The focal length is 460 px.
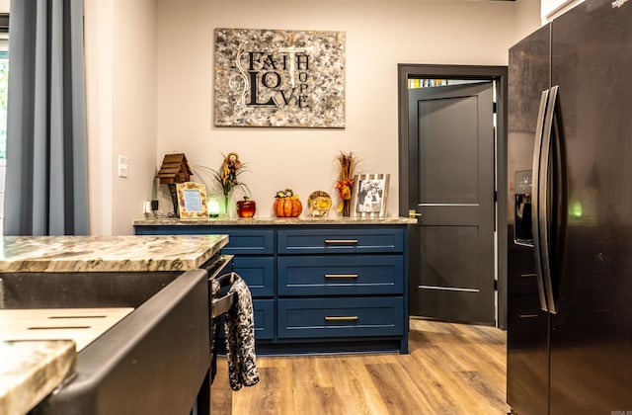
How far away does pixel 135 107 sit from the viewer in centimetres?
291

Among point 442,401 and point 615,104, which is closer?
point 615,104

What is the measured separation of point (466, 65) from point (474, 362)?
225 centimetres

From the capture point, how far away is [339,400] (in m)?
2.31

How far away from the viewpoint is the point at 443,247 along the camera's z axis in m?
3.84

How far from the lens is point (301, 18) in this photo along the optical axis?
3.54 meters

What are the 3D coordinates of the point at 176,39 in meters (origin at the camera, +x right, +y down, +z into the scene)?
(-1.07, -1.29, 3.49)

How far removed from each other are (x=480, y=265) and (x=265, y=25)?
8.44 ft

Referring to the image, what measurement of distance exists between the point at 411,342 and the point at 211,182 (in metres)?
1.91

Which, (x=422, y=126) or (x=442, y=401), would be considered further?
(x=422, y=126)

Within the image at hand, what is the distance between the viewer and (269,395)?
2.38 meters

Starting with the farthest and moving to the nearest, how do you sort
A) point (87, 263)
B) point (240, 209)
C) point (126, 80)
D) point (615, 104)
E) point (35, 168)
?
point (240, 209) → point (126, 80) → point (35, 168) → point (615, 104) → point (87, 263)

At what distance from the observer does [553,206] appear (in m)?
1.63

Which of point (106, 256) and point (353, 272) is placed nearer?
point (106, 256)

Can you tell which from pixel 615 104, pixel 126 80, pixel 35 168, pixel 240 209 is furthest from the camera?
pixel 240 209

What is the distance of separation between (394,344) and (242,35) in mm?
2535

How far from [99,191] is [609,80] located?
2.34 metres

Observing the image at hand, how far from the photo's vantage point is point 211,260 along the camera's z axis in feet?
4.64

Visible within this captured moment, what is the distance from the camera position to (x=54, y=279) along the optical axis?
1035mm

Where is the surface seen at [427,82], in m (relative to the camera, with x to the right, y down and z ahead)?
(1.06, -1.19, 4.36)

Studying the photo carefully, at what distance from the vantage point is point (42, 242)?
1462 mm

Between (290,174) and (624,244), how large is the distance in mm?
2489

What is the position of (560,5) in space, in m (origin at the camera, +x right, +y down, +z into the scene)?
(0.94, -0.78, 1.76)
